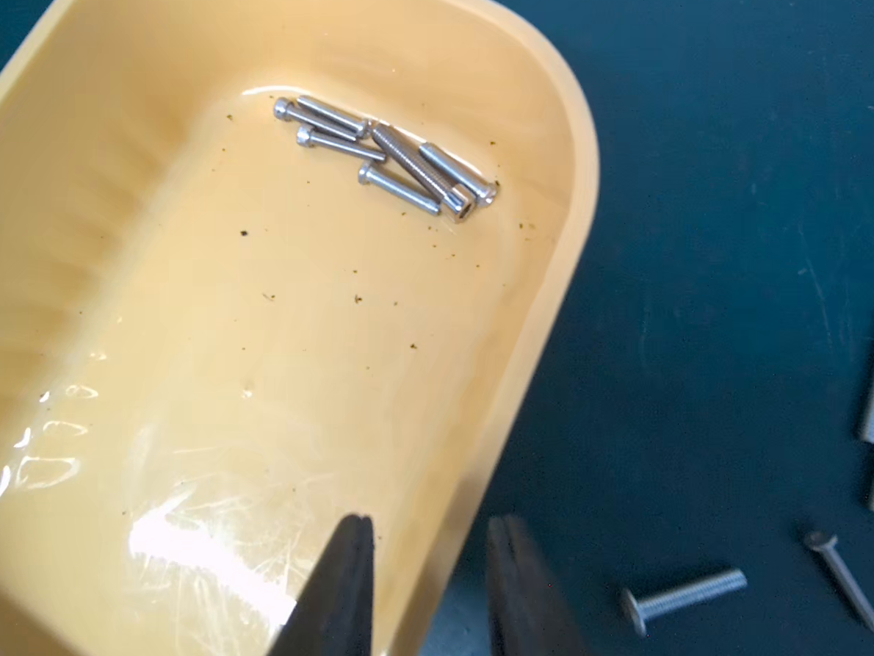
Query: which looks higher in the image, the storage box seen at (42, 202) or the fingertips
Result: the storage box seen at (42, 202)
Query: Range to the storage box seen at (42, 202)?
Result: 159mm
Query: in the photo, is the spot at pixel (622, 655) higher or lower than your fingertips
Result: lower
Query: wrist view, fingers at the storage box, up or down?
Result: up
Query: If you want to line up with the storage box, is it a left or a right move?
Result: left
